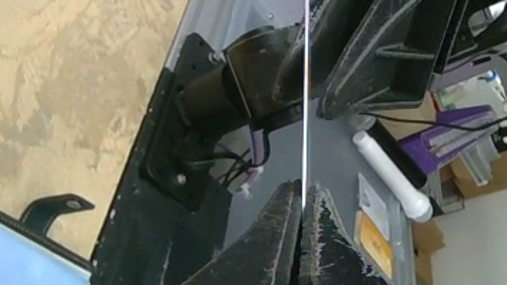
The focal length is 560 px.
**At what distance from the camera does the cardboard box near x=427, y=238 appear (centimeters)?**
approx. 290 centimetres

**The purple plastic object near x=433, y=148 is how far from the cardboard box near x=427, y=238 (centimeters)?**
approx. 199 centimetres

